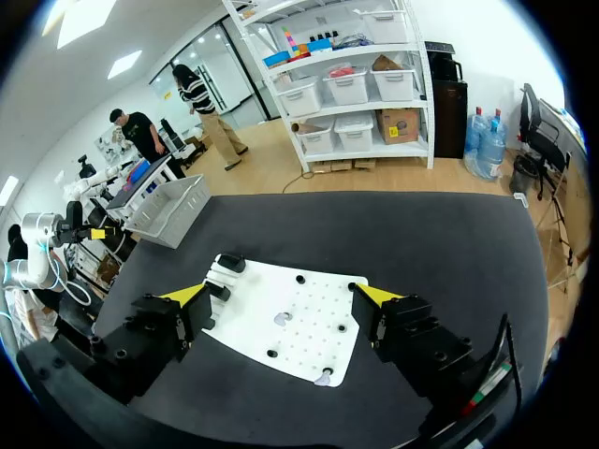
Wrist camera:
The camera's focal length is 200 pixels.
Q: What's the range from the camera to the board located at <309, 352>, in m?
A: Maybe 0.213 metres.
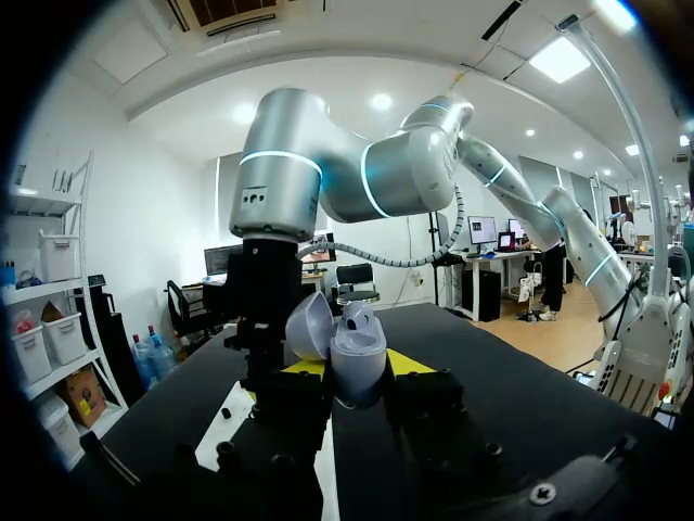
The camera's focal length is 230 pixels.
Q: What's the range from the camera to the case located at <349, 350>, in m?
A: Maybe 0.097 metres.
